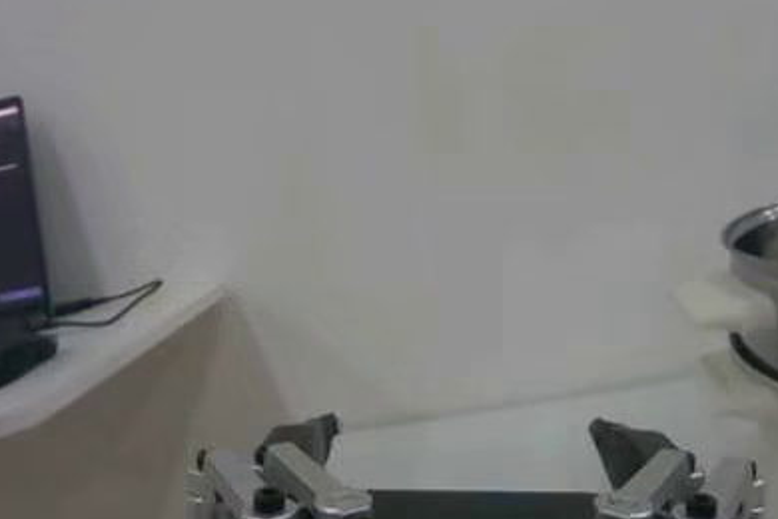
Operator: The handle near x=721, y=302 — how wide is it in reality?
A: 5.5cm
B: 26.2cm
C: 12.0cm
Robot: A
